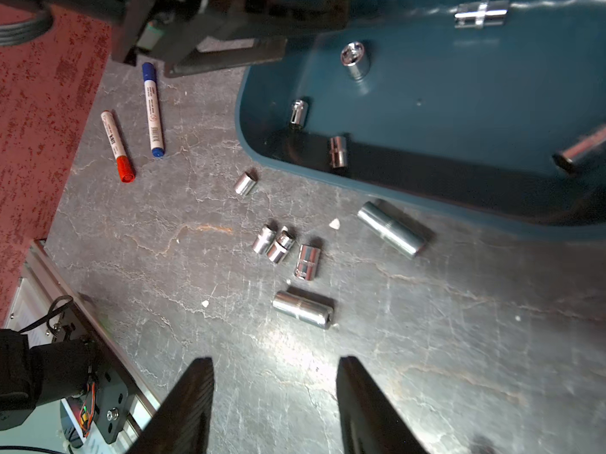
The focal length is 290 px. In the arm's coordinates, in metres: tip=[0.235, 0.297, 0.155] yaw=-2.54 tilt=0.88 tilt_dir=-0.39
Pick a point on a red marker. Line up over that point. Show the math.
Red marker: pixel (118, 147)
Going straight down, the gripper lands at: (378, 328)
Gap right in the image ≈ -0.347 m
Gap up in the image ≈ 0.212 m
Image right, in the arm's axes = (cos(yaw), sin(yaw)) = (cos(-2.54), sin(-2.54)) = (-0.824, -0.566)
Image up, in the arm's axes = (-sin(yaw), cos(yaw)) = (0.566, -0.824)
Move = gap right × image right + gap up × image up = -0.347 × (-0.824, -0.566) + 0.212 × (0.566, -0.824) = (0.406, 0.022) m
New position = tip + move = (0.235, 0.297) + (0.406, 0.022) = (0.641, 0.319) m
Length of the move = √(0.406² + 0.022²) = 0.407 m
Already lined up (within 0.02 m)? 0.407 ≥ 0.02, so no
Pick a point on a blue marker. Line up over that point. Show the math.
Blue marker: pixel (151, 108)
Going straight down, the gripper lands at: (378, 328)
Gap right in the image ≈ -0.274 m
Gap up in the image ≈ 0.248 m
Image right, in the arm's axes = (cos(yaw), sin(yaw)) = (cos(-2.54), sin(-2.54)) = (-0.824, -0.566)
Image up, in the arm's axes = (-sin(yaw), cos(yaw)) = (0.566, -0.824)
Move = gap right × image right + gap up × image up = -0.274 × (-0.824, -0.566) + 0.248 × (0.566, -0.824) = (0.366, -0.049) m
New position = tip + move = (0.235, 0.297) + (0.366, -0.049) = (0.601, 0.248) m
Length of the move = √(0.366² + (-0.049)²) = 0.369 m
Already lined up (within 0.02 m)? 0.369 ≥ 0.02, so no
